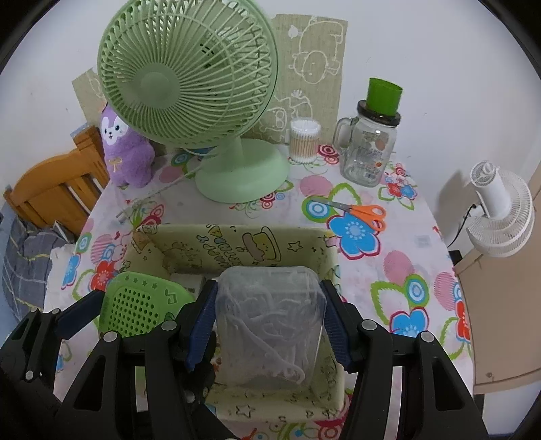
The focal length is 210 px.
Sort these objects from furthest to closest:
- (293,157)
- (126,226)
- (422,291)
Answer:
(293,157), (126,226), (422,291)

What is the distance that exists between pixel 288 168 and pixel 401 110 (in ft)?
0.997

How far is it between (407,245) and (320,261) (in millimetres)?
186

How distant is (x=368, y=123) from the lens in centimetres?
25.3

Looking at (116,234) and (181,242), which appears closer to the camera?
(181,242)

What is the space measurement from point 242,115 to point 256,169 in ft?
0.507

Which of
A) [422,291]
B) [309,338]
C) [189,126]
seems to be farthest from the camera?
[422,291]

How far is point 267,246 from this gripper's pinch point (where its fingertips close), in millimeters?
66

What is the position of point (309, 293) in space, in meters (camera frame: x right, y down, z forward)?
(0.021, 0.032, 0.105)

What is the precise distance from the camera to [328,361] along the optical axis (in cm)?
12.2

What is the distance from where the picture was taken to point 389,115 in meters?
0.230

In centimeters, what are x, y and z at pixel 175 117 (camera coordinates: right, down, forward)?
(-9.5, -11.6, 17.3)

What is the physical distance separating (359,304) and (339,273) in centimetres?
10.9

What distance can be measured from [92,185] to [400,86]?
86.4 centimetres

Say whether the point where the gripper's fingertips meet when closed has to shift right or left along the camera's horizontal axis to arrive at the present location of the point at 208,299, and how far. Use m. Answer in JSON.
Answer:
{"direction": "left", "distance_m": 0.031}

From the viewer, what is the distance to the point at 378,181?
0.326 metres

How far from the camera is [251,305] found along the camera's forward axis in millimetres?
104

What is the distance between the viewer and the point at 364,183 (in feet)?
1.091

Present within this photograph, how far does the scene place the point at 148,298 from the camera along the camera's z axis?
114 mm

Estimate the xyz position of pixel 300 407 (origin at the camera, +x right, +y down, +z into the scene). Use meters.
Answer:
(0.022, 0.124, 0.106)

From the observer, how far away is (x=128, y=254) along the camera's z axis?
168 millimetres

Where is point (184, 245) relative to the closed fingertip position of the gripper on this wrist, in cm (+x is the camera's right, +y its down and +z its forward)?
(-8.7, -2.3, 7.0)

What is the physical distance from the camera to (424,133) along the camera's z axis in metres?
0.369

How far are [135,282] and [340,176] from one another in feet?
1.158

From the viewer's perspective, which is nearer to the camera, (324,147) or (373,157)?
(373,157)

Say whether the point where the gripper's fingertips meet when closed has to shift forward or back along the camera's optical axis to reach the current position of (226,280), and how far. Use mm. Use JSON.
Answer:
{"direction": "back", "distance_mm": 18}

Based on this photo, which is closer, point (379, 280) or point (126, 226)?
point (379, 280)
